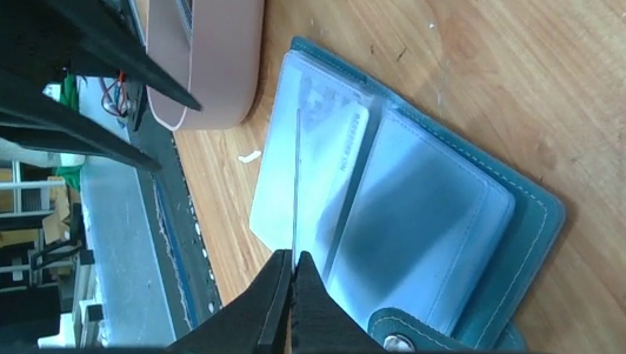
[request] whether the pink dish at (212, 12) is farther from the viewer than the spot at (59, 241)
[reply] no
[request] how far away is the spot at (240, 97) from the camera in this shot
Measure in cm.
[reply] about 28.8 cm
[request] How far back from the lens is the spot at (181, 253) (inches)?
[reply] about 17.6 in
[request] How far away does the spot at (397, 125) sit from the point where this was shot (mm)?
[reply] about 181 mm
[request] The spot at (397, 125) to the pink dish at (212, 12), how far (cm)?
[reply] about 13.5 cm
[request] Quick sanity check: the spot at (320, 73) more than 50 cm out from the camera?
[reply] no
